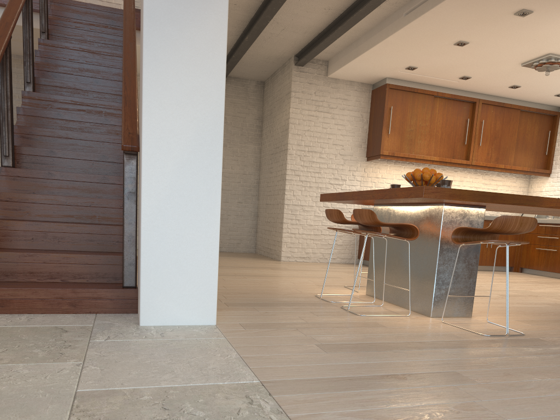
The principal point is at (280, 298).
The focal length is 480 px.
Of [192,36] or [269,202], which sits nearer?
[192,36]

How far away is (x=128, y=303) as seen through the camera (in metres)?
3.06

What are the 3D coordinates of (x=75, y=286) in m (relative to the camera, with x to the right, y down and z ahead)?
(-1.29, -0.08, 3.02)

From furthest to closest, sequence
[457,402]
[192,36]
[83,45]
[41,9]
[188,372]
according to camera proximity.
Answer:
1. [83,45]
2. [41,9]
3. [192,36]
4. [188,372]
5. [457,402]

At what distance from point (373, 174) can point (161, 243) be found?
18.7 feet

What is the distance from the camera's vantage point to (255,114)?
8.49 meters

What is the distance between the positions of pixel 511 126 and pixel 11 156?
24.3 feet

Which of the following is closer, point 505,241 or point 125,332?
point 125,332

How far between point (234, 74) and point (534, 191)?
5698mm

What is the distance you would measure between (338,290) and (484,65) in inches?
156

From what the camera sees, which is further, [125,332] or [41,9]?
[41,9]

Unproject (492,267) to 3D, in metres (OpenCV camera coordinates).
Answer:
(3.61, -0.53, 8.11)

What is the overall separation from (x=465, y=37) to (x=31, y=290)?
5275 mm

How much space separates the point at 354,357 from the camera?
93.9 inches

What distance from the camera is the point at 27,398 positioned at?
64.4 inches

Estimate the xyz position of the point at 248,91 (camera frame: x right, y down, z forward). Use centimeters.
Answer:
(-55, -366, 839)

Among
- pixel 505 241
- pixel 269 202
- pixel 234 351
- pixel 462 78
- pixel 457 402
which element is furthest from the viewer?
pixel 269 202

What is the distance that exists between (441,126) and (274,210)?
293 cm

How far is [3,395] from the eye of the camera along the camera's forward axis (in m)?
1.65

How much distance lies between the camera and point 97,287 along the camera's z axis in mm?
3026

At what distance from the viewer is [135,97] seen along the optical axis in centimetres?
329

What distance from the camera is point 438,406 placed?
1796mm

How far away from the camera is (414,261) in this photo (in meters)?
3.76
